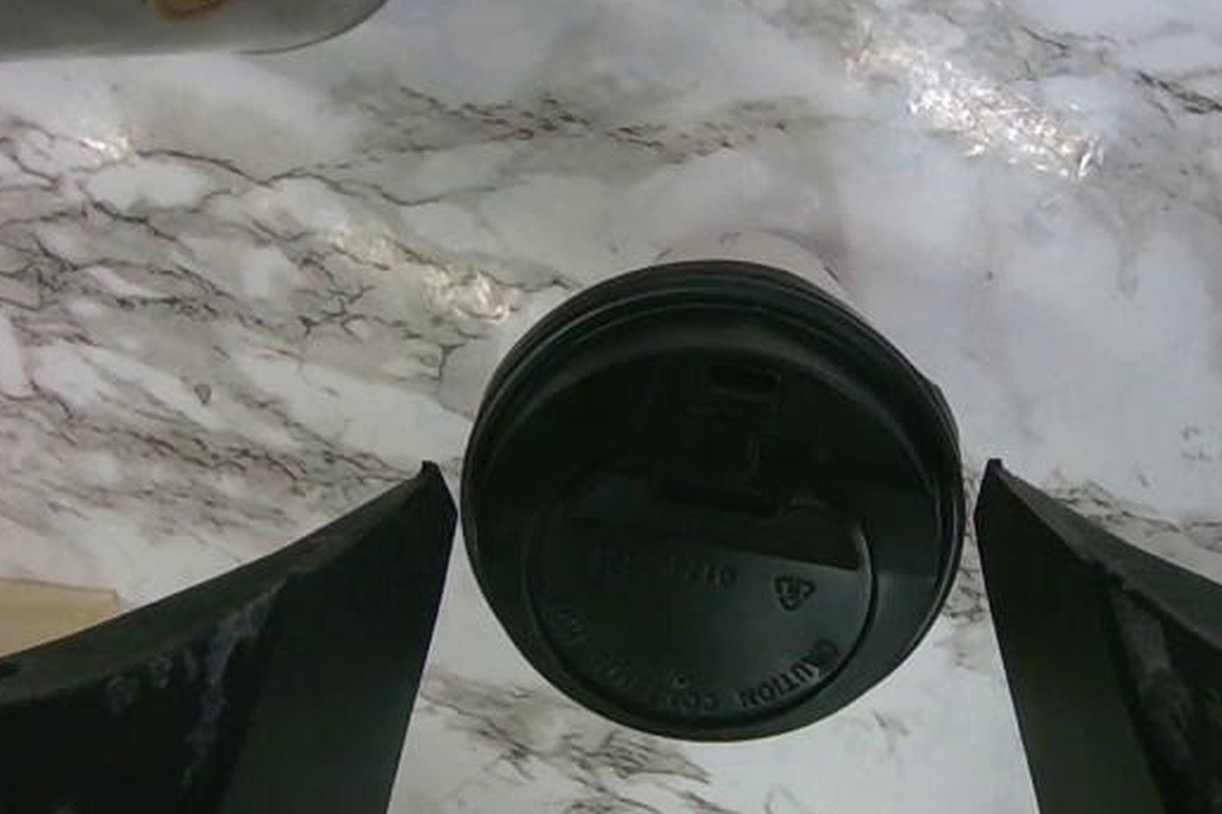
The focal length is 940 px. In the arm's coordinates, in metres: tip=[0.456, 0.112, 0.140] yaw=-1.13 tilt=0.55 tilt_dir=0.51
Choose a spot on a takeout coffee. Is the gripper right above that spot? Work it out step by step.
Takeout coffee: at (715, 520)
Spot straight below the gripper: (712, 484)
Error right in the image ≈ 0.001 m
Error up in the image ≈ -0.007 m
Image right, in the arm's axes = (cos(yaw), sin(yaw)) = (cos(-1.13), sin(-1.13)) = (0.427, -0.904)
Image up, in the arm's axes = (-sin(yaw), cos(yaw)) = (0.904, 0.427)
Move = error right × image right + error up × image up = 0.001 × (0.427, -0.904) + (-0.007) × (0.904, 0.427) = (-0.006, -0.004) m
New position = tip + move = (0.456, 0.112) + (-0.006, -0.004) = (0.450, 0.108) m
Distance to move = √((-0.006)² + (-0.004)²) = 0.007 m
Lined up (within 0.02 m)? 0.007 < 0.02, so yes
